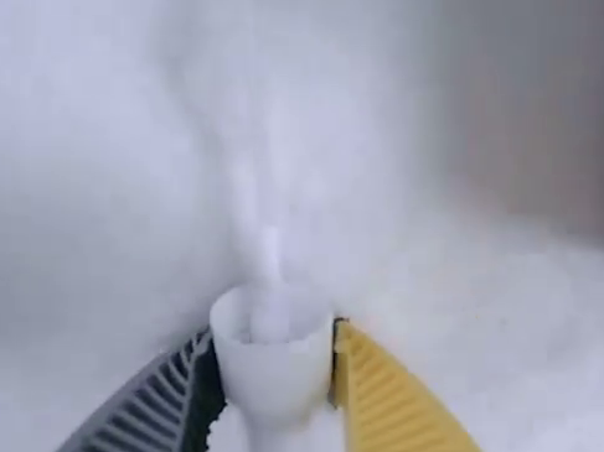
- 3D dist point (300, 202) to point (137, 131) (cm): 3.9
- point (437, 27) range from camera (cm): 11.5
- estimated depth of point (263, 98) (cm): 12.0
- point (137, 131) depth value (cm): 12.2
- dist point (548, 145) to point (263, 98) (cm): 6.2
